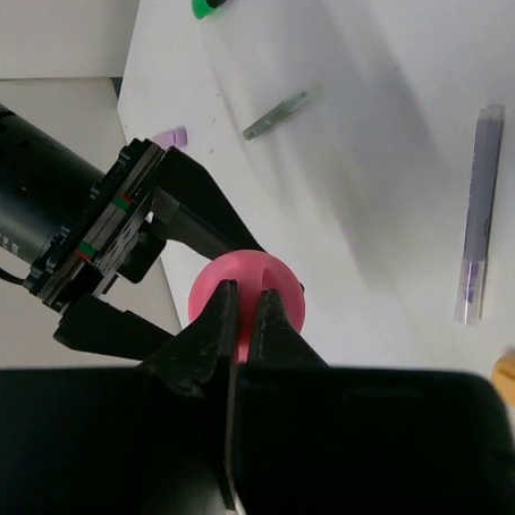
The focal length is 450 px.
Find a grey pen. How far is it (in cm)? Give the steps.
Position in the image: (488, 141)
Endpoints: (467, 324), (492, 105)
Size in the image = sqrt((492 - 467)**2 + (324 - 105)**2) = 220 px
Physical size ~ 12.2 cm
Distance = focal length * physical size / size in the image = 450 * 12.2 / 220 = 25.0 cm
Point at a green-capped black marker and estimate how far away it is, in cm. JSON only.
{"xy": [205, 1], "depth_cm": 44.3}
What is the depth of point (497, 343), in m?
0.250
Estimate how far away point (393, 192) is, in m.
0.297
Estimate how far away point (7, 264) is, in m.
0.642
